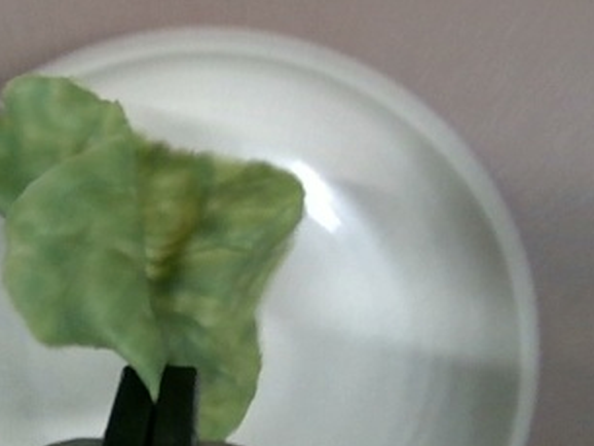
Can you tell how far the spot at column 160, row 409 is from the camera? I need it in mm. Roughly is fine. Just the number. 144
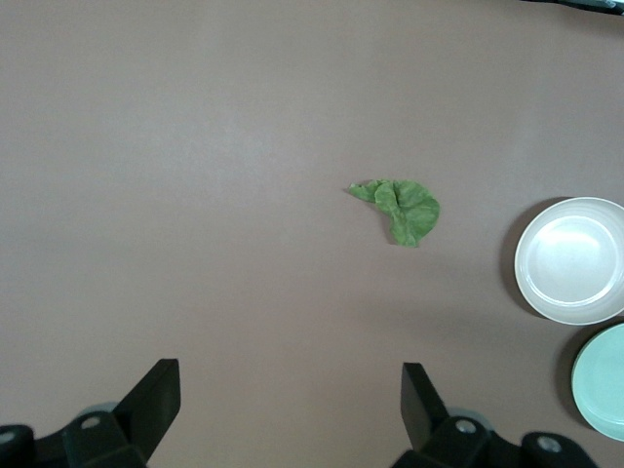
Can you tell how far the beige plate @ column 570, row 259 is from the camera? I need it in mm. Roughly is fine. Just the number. 591
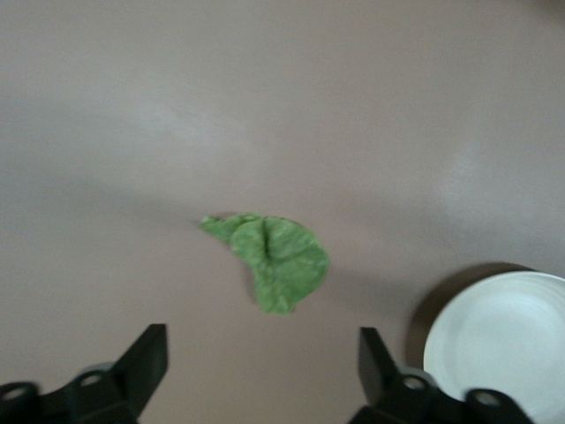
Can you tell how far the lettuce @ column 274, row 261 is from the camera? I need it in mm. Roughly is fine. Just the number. 371
